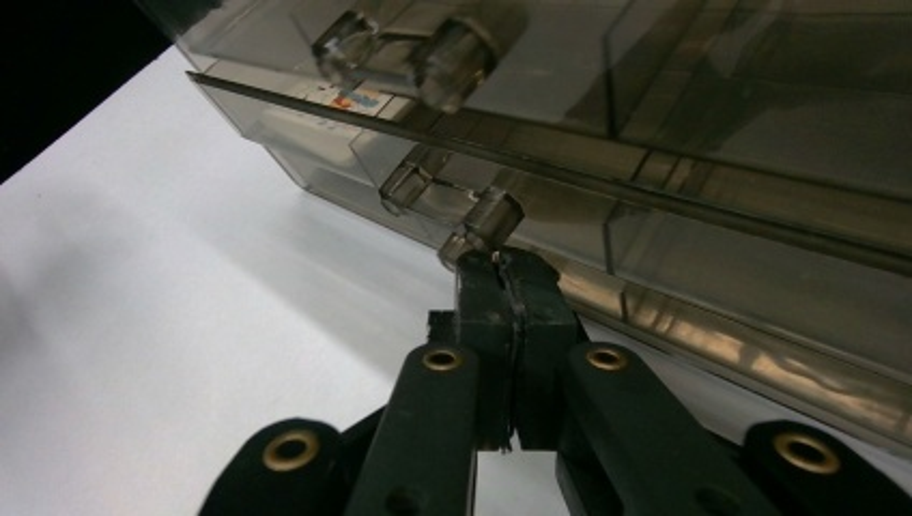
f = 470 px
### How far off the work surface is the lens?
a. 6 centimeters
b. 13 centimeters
b

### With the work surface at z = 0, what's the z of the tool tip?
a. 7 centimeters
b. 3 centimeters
b

